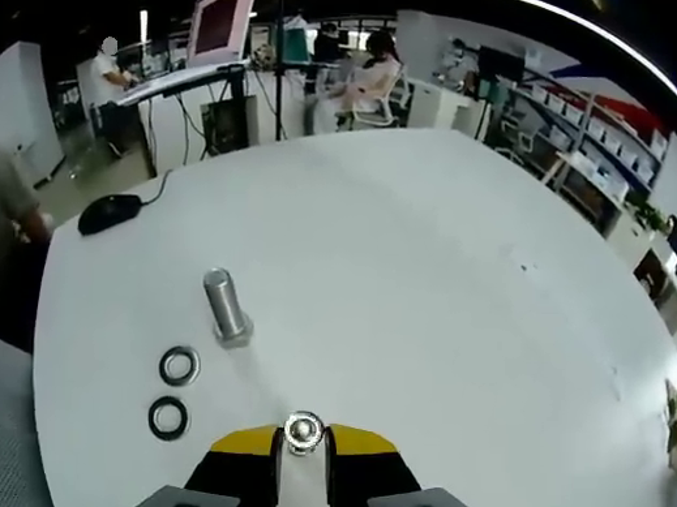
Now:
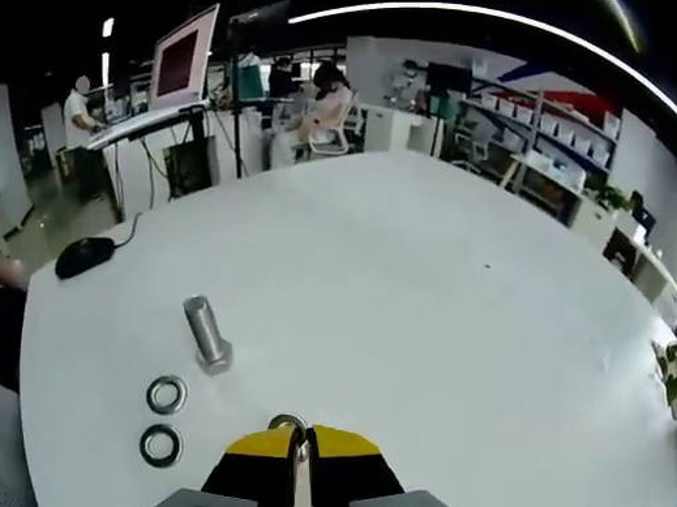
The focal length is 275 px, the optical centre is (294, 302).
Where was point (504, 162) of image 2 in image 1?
[548, 158]
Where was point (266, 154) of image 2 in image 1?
[308, 118]
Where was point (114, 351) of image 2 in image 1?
[131, 315]
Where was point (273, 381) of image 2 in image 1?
[289, 363]
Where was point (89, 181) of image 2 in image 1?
[121, 135]
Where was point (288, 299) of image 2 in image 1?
[316, 276]
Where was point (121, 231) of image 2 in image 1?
[150, 188]
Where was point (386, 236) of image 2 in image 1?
[424, 220]
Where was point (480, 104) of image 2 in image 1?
[530, 96]
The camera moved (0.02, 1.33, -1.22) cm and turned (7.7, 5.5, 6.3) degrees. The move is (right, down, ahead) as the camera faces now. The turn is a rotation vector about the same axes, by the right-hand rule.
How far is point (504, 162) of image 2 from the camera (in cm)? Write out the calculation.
Match in image 1: (548, 158)
Lens distortion: too large to triangulate
Depth by eye ≈ 316.9 cm
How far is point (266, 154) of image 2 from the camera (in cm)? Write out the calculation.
Match in image 1: (308, 118)
Lens distortion: too large to triangulate
Depth by eye ≈ 200.8 cm
